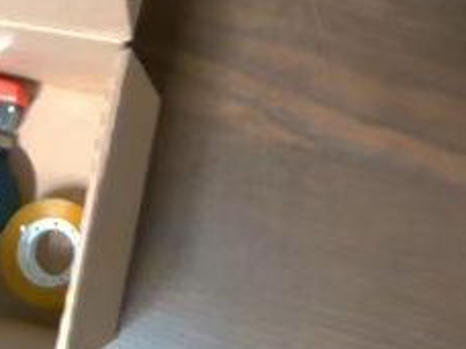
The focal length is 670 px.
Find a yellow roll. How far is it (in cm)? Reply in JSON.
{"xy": [50, 217], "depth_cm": 34.4}
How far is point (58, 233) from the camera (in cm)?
34.7
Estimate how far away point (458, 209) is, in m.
0.34
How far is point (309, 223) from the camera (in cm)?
34.9
